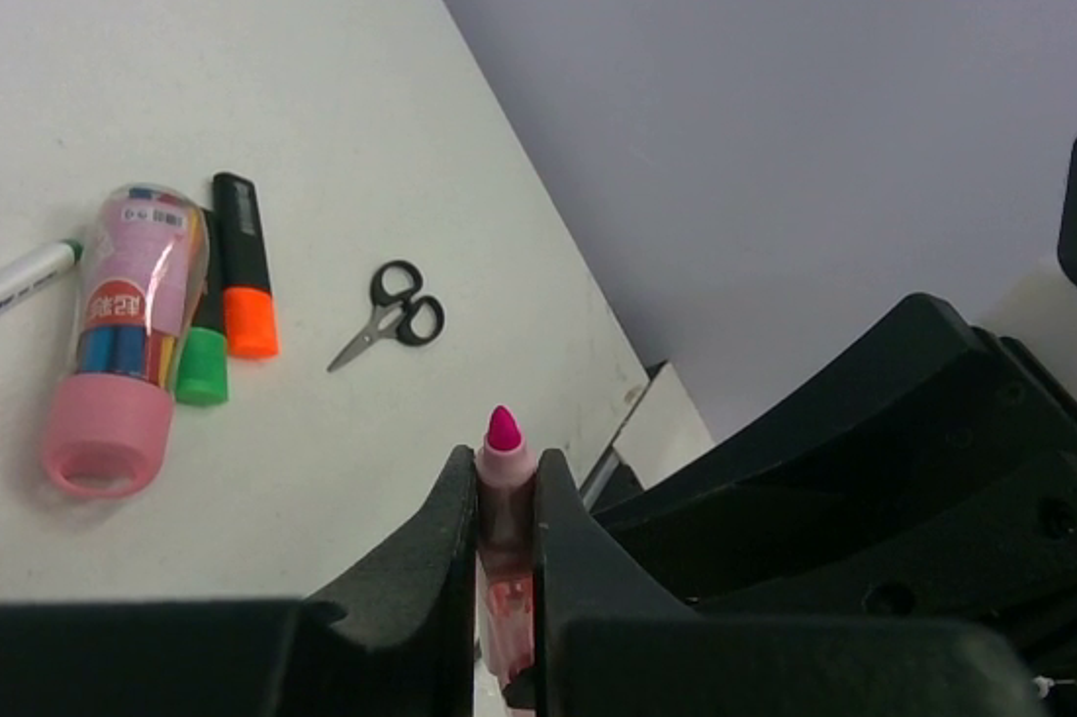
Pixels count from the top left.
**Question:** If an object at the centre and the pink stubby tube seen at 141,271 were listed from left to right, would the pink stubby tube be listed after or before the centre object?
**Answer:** Before

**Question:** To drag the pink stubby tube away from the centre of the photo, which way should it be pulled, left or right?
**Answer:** Left

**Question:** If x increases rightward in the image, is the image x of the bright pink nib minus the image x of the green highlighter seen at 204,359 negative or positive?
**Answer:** Positive

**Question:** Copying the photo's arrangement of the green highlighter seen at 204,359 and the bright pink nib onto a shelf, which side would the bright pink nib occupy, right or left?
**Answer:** Right

